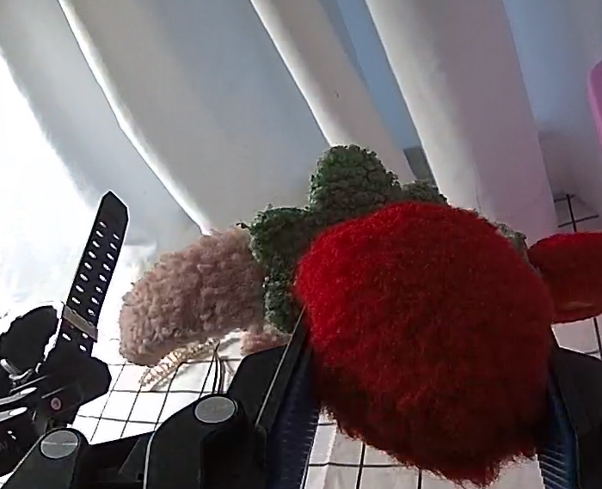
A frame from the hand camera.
Operator: Which is at less depth: pixel column 137, row 386 or the plush strawberry headband at column 420, row 334?
Robot: The plush strawberry headband at column 420, row 334
Operator: How far apart are pixel column 79, row 291 and the plush strawberry headband at column 420, row 334 in real space, point to point, in metres? Roughly is fine.
Robot: 0.20 meters
Operator: Can you see whether pixel column 79, row 291 or pixel column 33, row 264 is farther from the camera?
Robot: Pixel column 33, row 264
Operator: What distance is pixel column 470, row 236 from the camera at, in metres? Roughly is fine.
Robot: 0.11 meters
Operator: Which one is closer to the lens, pixel column 95, row 377 or pixel column 488, row 329, in this image?
Robot: Pixel column 488, row 329
Operator: Distance of pixel column 431, row 131 from the lens, in metres? Roughly is fine.
Robot: 0.36 meters
